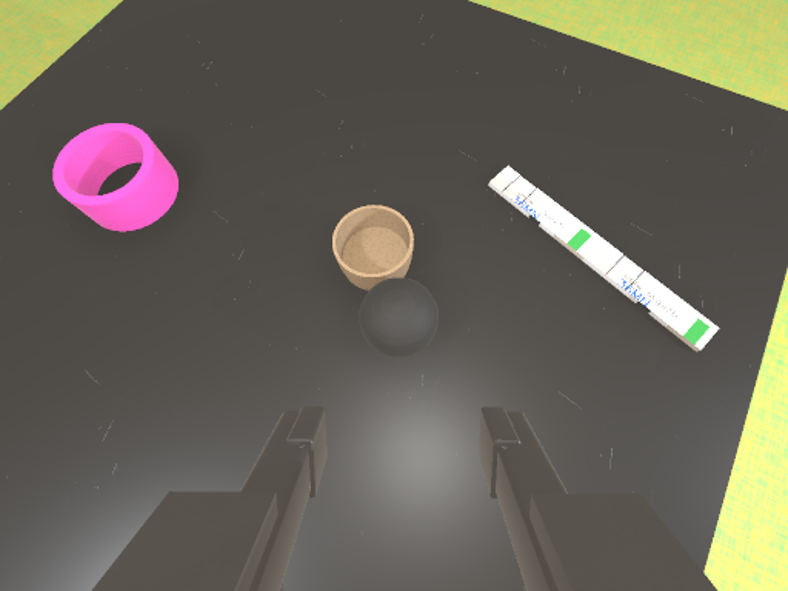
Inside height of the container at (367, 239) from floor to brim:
3.1 centimeters
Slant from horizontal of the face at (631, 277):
0°
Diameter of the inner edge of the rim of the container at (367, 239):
6.6 centimeters
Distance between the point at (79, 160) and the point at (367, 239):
29.7 centimeters
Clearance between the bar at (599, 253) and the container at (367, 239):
10.7 centimeters
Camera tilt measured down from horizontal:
69°
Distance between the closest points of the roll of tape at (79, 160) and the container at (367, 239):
18.7 centimeters
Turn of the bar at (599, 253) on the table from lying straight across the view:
47°
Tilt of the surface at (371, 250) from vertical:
90°
